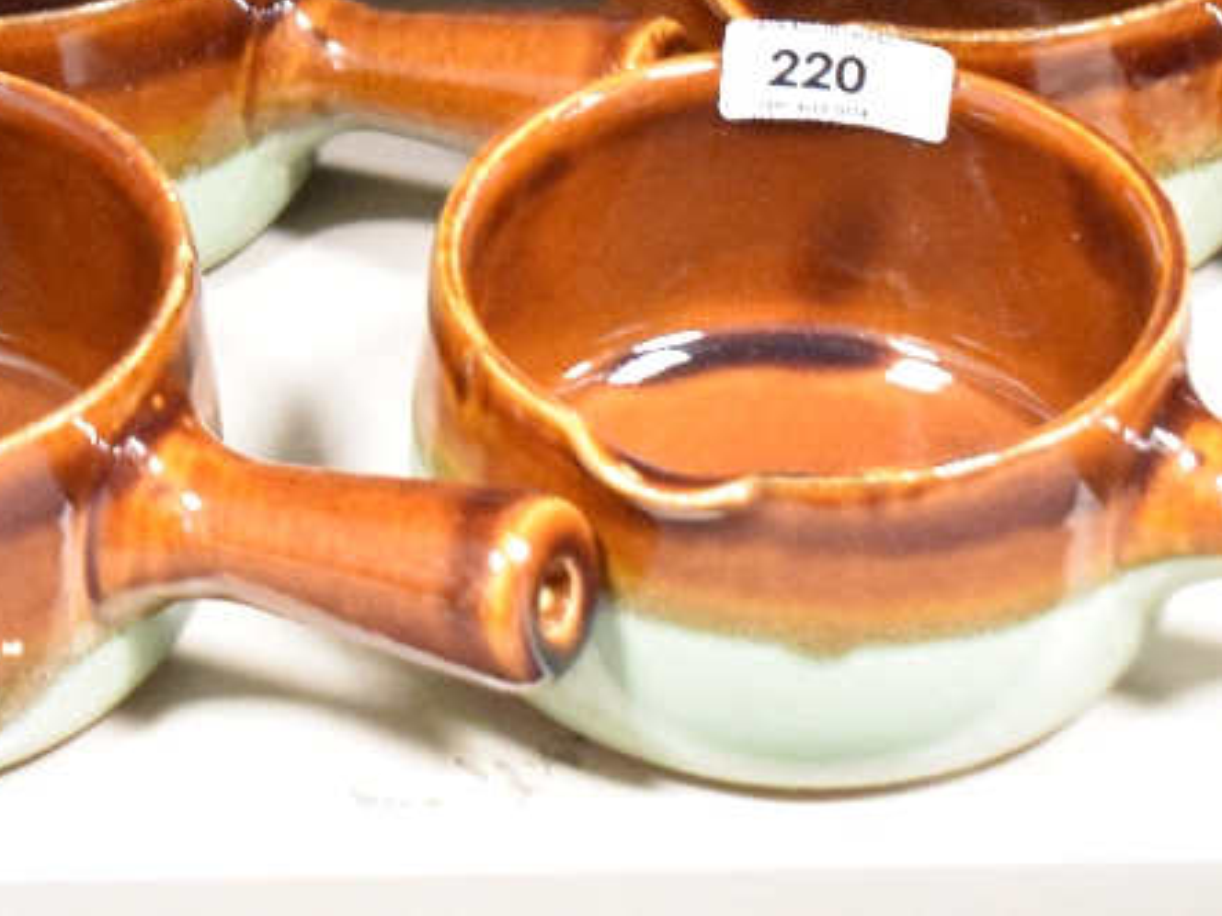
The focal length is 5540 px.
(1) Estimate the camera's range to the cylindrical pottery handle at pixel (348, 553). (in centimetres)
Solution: roughly 88.4 centimetres
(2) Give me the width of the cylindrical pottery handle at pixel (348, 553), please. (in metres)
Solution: roughly 0.024 metres
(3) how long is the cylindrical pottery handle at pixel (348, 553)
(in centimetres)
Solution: roughly 8.0 centimetres
